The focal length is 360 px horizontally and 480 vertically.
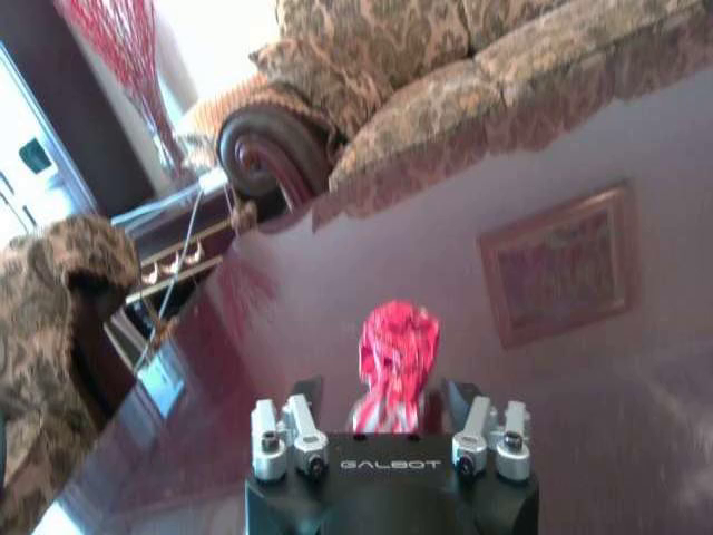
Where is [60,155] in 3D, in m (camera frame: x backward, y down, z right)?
(-1.818, -0.448, -1.513)

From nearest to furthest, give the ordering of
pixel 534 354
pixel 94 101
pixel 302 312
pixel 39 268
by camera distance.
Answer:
pixel 534 354
pixel 302 312
pixel 39 268
pixel 94 101

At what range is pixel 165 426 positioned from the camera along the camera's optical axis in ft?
1.117

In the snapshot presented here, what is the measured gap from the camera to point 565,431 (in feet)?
0.584

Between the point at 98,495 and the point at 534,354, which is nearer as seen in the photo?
the point at 534,354

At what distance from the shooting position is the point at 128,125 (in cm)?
217.1

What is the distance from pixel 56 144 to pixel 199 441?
83.69 inches

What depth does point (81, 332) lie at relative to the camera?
782 mm

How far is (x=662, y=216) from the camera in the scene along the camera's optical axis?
25.5 centimetres

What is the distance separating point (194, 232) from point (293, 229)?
92.6cm

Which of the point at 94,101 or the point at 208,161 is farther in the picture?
the point at 94,101

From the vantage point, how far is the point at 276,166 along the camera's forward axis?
45.46 inches

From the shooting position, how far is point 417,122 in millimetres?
1054

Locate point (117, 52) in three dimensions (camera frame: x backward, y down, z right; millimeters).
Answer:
(-1813, -835, -1221)

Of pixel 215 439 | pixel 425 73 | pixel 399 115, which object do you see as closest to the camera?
pixel 215 439

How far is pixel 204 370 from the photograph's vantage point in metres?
0.388

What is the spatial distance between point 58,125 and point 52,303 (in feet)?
4.873

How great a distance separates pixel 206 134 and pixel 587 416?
1.606 meters

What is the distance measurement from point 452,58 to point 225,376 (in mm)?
1403

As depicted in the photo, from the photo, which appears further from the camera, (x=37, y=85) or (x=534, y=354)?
(x=37, y=85)

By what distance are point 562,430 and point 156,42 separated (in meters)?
2.374

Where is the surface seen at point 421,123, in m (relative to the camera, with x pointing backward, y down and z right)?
(-1.042, -0.325, 0.179)

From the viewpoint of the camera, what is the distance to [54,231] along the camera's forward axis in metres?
0.796
